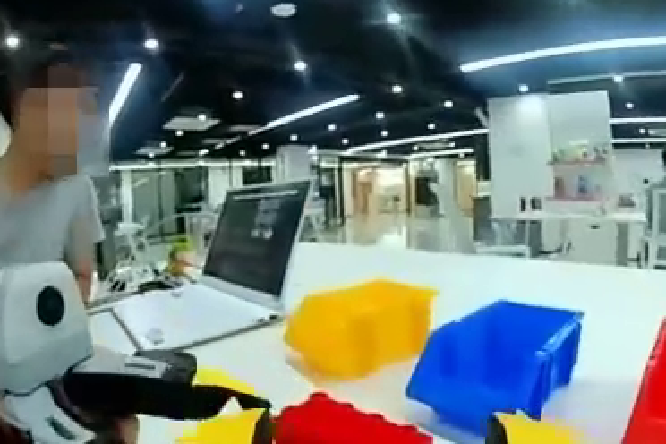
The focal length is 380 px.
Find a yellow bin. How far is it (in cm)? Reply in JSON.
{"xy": [346, 333], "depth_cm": 41.2}
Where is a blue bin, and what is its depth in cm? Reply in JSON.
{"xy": [498, 360], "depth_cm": 40.8}
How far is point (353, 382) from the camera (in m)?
0.407
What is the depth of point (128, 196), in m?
4.581
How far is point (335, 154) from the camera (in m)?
5.007
